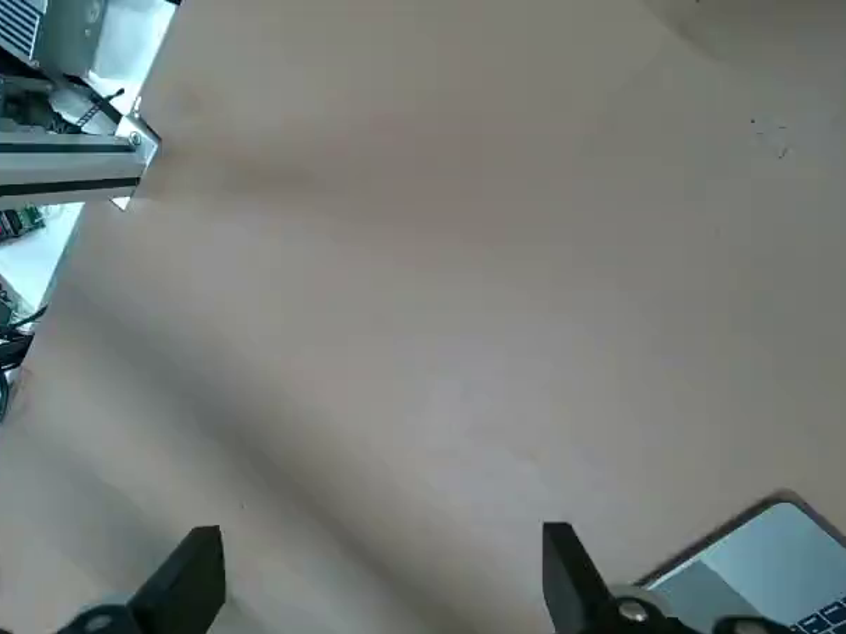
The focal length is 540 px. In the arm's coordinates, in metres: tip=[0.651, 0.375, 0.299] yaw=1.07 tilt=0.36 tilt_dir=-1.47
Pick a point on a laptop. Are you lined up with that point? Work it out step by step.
Laptop: pixel (776, 566)
Spot straight below the gripper: (519, 294)
Error right in the image ≈ 0.212 m
Error up in the image ≈ -0.203 m
Image right, in the arm's axes = (cos(yaw), sin(yaw)) = (cos(1.07), sin(1.07)) = (0.480, 0.877)
Image up, in the arm's axes = (-sin(yaw), cos(yaw)) = (-0.877, 0.480)
Move = error right · image right + error up · image up = 0.212 · (0.480, 0.877) + (-0.203) · (-0.877, 0.480) = (0.280, 0.088) m
Goal = tip + move = (0.651, 0.375) + (0.280, 0.088) = (0.931, 0.463) m
Distance to move = √(0.280² + 0.088²) = 0.294 m
Lined up (within 0.02 m)? 0.294 ≥ 0.02, so no
